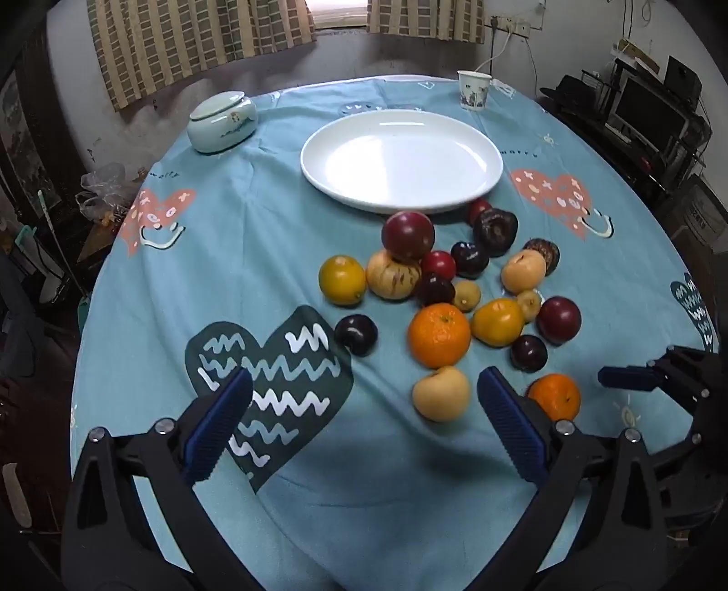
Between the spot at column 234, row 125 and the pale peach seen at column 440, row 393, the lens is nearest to the pale peach seen at column 440, row 393.
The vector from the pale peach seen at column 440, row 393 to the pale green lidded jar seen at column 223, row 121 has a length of 48 centimeters.
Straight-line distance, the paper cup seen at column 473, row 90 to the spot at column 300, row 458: 63 centimeters.
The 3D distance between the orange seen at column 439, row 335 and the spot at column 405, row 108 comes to 46 centimeters.
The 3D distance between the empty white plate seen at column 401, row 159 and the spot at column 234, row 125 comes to 28 centimeters.
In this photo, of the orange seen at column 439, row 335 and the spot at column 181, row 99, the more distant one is the spot at column 181, row 99.
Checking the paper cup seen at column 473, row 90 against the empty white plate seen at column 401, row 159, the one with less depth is the empty white plate.
